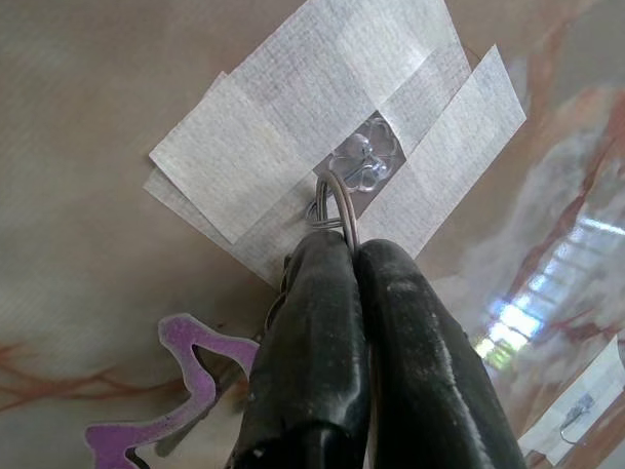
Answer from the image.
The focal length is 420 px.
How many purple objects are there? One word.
One
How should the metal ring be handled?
Grip it firmly and move it gently so it doesn't pull the tape loose.
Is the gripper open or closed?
The gripper is closed, with its two black fingers nearly together around a metal ring.
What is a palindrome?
A palindrome is a word or phrase that reads the same forwards and backwards, such as "level".
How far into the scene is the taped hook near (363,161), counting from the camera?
Roughly 12.5 cm from the viewpoint.
